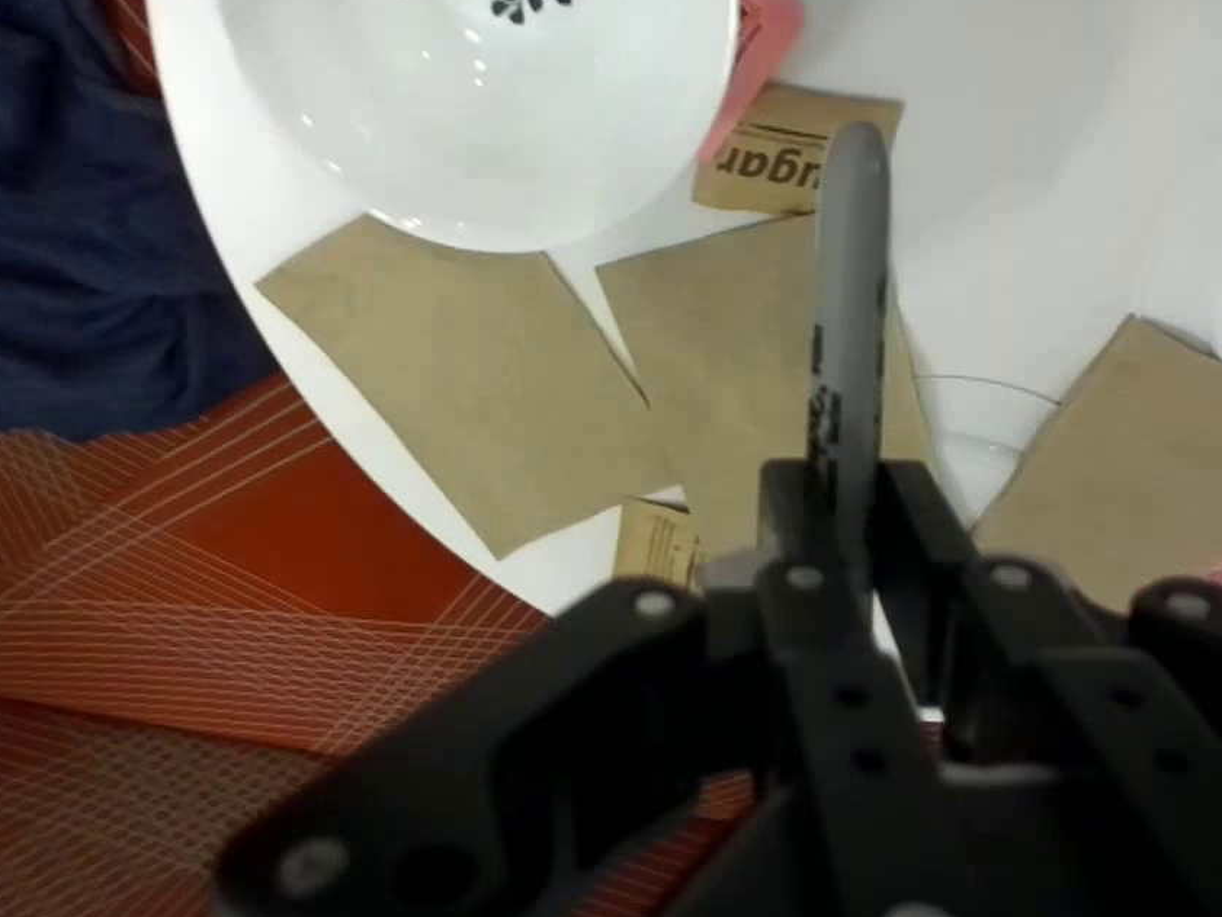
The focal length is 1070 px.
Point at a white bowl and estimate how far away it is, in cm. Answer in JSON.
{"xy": [483, 31], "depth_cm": 35.8}
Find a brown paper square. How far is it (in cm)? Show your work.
Position in the image: (462, 340)
Edges: (357, 221), (608, 507)
Size in pixels = √((608 - 357)² + (507 - 221)²) = 381 px
Physical size ≈ 16.3 cm
Depth = focal length × physical size / size in pixels = 1070 × 16.3 / 381 = 45.8 cm
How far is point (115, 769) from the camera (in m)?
1.012
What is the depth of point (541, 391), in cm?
44.4
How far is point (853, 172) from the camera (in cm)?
16.3
